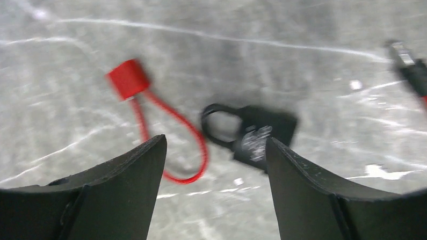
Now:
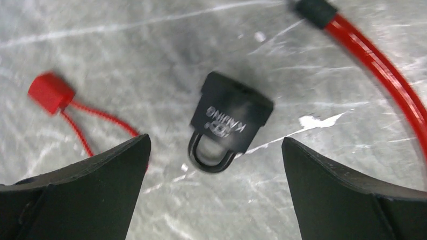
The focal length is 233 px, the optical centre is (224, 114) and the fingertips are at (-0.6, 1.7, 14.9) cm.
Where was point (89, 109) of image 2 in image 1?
[160, 103]
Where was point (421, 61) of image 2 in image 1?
out of view
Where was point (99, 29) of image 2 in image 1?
[198, 33]
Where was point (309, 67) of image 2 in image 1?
[392, 123]
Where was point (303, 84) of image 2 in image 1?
[381, 137]
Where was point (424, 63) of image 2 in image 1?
out of view
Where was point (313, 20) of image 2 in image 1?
[415, 86]
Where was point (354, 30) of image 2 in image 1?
out of view
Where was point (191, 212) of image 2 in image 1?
[229, 224]
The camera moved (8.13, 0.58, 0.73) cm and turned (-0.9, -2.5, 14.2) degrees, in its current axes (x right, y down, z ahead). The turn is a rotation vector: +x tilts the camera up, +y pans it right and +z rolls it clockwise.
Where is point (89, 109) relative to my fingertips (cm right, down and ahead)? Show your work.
Match in image 1: (160, 103)
Lens distortion: small
Without the rotation = (160, 103) rotated by (0.9, 2.5, -14.2) degrees = (170, 114)
Disparity in x = 170 - 89 = 81 px
Pixels from centre = 170 - 224 = -54 px
Depth = (focal length * move right - pixels from centre * move ahead) / disparity = (233 * 8.13 - (-54) * 0.73) / 81 = (1894.29 - (-39.42)) / 81 = 1933.71 / 81 = 23.9 cm
Right of the camera ≈ -14.1 cm
Down from the camera ≈ -0.5 cm
Offset = (right, down, depth) - fingertips = (-14.1, -0.5, 23.9) - (-0.6, 1.7, 14.9) = (-13.5, -2.2, 9.0) cm
Between the fingers? no
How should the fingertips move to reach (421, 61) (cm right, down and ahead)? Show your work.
Match in image 1: out of view, so can't triangulate
Estimated depth ≈ 16.3 cm
Right of the camera ≈ 14.0 cm
Down from the camera ≈ -3.8 cm
Offset = (right, down, depth) - fingertips = (14.0, -3.8, 16.3) - (-0.6, 1.7, 14.9) = (14.6, -5.5, 1.4) cm
Between the fingers? no
